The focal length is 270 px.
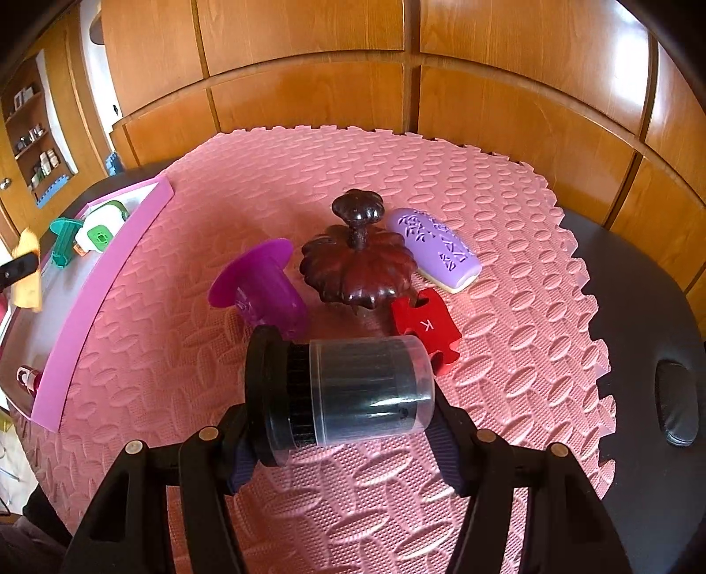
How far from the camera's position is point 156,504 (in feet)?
0.155

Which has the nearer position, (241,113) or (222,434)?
(222,434)

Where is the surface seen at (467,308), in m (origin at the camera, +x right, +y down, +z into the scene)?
(0.077, 0.000, 0.163)

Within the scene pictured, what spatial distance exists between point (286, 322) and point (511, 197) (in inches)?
10.80

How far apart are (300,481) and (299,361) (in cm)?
6.4

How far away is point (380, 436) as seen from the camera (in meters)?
0.092

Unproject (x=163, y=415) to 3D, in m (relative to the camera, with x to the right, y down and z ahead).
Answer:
(-0.108, 0.062, 0.124)

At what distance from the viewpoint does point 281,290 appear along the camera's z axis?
136 millimetres

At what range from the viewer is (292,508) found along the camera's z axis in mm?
100

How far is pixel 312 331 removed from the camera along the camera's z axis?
15.7cm

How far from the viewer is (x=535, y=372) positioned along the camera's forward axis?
13.3 centimetres

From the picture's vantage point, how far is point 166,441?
115 mm

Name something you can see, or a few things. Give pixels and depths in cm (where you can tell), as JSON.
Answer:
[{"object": "clear cap", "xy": [353, 393]}, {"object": "black table", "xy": [653, 309]}, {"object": "purple flanged cup", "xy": [260, 287], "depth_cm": 13.3}, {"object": "pink foam mat", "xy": [441, 177], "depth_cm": 26.1}, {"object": "dark brown carved lid", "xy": [358, 265], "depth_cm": 13.7}]

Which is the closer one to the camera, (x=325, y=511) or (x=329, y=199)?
(x=325, y=511)

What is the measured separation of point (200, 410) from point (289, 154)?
31.2 centimetres

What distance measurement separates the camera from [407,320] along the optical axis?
0.459ft

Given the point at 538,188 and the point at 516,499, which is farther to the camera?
the point at 538,188

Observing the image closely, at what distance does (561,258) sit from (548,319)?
0.085 meters
